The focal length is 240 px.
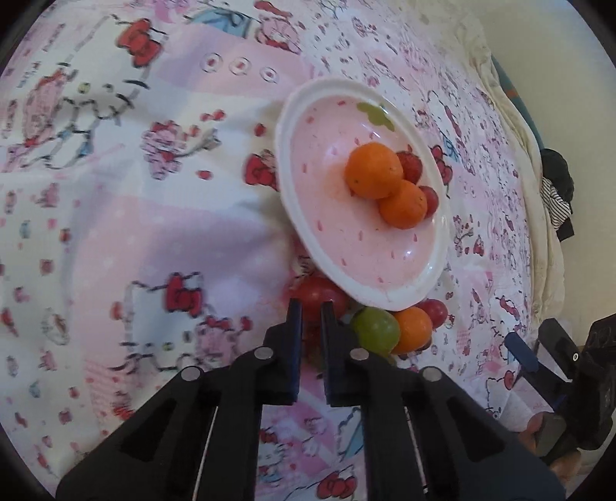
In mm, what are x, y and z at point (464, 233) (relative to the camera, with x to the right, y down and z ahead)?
(207, -19, 268)

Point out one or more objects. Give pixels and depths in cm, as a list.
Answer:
- green fruit (375, 332): 12.8 cm
- pink plate (297, 216): 12.6 cm
- red tomato (316, 293): 12.9 cm
- cartoon-cat bedsheet (154, 231): 9.2 cm

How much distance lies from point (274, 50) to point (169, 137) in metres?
0.11

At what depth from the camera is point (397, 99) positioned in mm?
225

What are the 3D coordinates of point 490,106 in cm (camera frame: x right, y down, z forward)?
(71.8, -56.0, 60.8)

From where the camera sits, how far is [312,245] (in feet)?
0.42

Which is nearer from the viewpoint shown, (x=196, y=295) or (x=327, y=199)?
(x=196, y=295)

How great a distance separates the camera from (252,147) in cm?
13.4

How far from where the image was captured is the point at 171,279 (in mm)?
94

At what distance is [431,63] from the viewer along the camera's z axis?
333 millimetres

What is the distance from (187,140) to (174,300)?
91 millimetres

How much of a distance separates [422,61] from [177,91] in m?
0.44

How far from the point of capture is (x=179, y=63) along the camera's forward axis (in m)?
0.10

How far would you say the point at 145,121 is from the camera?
0.10m

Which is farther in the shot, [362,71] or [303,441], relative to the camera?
[362,71]

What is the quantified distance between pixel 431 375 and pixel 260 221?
10.9 cm

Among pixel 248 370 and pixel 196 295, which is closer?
pixel 248 370

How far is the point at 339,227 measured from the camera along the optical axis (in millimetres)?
173
